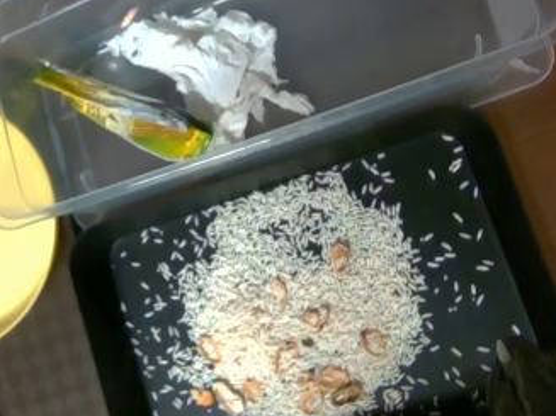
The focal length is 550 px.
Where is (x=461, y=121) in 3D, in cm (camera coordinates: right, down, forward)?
(11.2, -5.4, 35.5)

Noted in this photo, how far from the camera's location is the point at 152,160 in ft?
1.25

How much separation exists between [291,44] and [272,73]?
0.111 feet

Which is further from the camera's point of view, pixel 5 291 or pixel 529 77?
pixel 5 291

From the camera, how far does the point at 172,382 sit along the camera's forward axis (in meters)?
0.38

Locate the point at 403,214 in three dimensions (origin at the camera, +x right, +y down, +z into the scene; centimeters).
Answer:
(7.7, 0.4, 35.8)

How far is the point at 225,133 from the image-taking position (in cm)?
35.7

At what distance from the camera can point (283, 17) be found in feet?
1.22

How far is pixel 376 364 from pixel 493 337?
71 millimetres

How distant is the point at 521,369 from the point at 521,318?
0.908 feet

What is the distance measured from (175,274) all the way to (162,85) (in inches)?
5.20

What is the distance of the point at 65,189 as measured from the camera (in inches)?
14.90

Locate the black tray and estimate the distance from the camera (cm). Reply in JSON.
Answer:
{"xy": [507, 269], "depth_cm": 34.9}

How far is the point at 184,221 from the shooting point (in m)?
0.38

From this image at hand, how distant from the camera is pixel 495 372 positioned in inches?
13.64

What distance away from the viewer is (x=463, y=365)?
13.82 inches

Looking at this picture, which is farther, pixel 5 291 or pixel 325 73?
pixel 5 291
